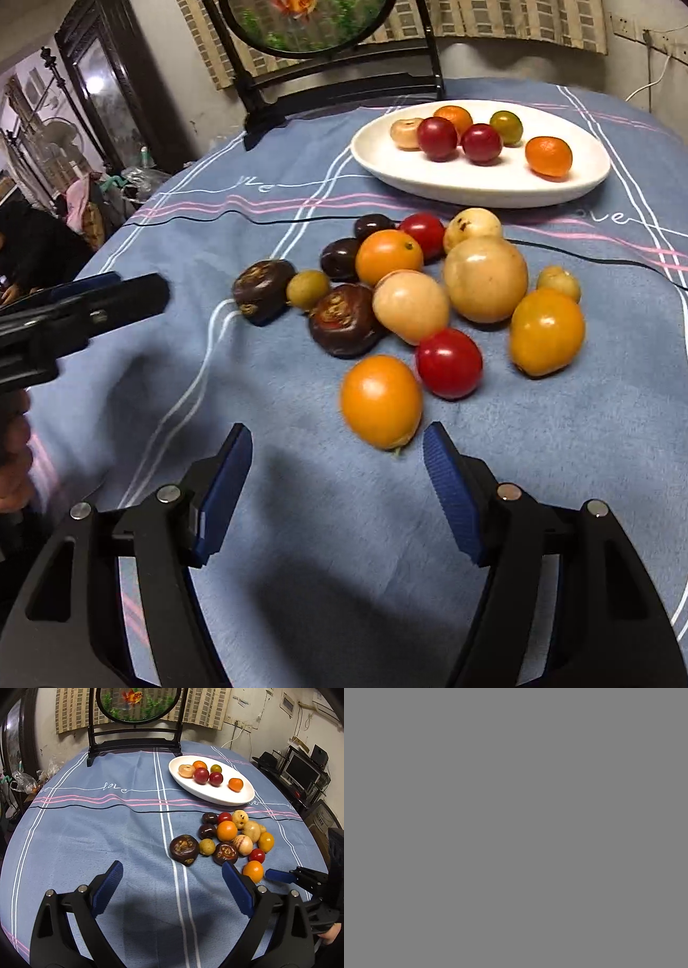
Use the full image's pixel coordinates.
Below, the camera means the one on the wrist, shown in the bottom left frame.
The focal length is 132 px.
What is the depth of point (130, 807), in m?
0.25
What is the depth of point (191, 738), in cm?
99.0
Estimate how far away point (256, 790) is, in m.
0.38
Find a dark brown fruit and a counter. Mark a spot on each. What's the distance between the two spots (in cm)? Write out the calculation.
Dark brown fruit: at (184, 849), depth ≈ 18.2 cm
Counter: at (86, 825), depth ≈ 20.0 cm
Difference in the image plane ≈ 17.4 cm
Depth difference = 20.0 - 18.2 = 1.8 cm
Straight-line distance = sqrt(difference in the image plane^2 + depth difference^2) = sqrt(17.4^2 + 1.8^2) = 17.5 cm
